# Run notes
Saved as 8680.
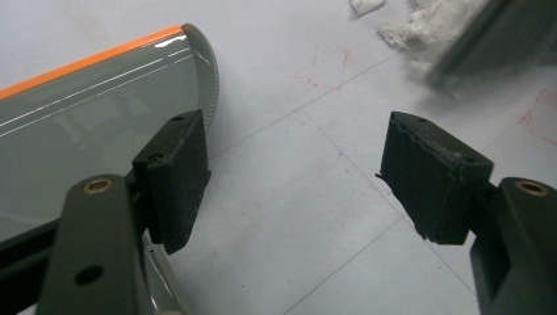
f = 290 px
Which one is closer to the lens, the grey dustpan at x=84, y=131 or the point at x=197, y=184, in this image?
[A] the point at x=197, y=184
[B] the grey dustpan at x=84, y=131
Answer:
[A] the point at x=197, y=184
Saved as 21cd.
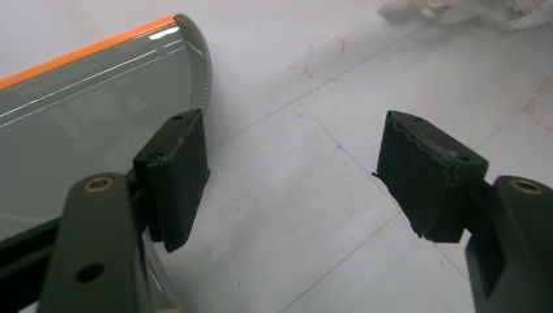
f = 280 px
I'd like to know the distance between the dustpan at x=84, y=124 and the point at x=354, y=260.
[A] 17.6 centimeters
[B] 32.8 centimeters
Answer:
[A] 17.6 centimeters
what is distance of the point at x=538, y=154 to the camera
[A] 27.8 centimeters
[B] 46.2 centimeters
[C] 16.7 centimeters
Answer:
[C] 16.7 centimeters
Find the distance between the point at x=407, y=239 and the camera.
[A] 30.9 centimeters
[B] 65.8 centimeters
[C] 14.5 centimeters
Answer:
[C] 14.5 centimeters
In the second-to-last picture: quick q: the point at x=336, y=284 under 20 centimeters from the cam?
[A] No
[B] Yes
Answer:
[B] Yes
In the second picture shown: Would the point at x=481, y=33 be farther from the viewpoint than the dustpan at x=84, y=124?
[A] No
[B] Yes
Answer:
[B] Yes
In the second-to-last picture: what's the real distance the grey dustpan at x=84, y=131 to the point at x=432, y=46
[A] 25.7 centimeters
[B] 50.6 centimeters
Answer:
[A] 25.7 centimeters
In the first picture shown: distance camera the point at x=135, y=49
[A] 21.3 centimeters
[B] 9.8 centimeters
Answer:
[A] 21.3 centimeters
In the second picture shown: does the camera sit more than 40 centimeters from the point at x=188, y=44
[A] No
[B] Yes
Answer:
[A] No
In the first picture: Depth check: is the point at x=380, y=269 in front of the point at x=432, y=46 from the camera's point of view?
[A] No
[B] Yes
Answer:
[B] Yes
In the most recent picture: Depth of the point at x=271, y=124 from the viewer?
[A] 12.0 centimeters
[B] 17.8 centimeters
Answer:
[B] 17.8 centimeters
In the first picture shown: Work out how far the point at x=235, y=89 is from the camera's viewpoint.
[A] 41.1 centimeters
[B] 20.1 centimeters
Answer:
[B] 20.1 centimeters
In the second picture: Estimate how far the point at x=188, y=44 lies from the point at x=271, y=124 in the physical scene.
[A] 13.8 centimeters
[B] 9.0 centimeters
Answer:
[B] 9.0 centimeters
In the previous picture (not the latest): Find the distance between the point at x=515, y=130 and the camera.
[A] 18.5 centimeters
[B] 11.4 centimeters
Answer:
[A] 18.5 centimeters
